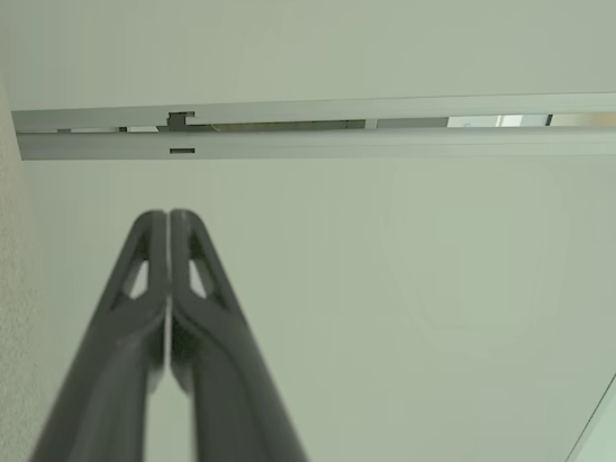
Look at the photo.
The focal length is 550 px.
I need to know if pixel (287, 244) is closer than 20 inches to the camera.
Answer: No.
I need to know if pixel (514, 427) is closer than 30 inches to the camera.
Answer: No.
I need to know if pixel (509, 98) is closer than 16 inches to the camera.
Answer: No.
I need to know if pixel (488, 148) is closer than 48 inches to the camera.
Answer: Yes.
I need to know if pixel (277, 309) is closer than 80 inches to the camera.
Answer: Yes.
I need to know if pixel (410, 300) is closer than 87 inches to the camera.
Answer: Yes.
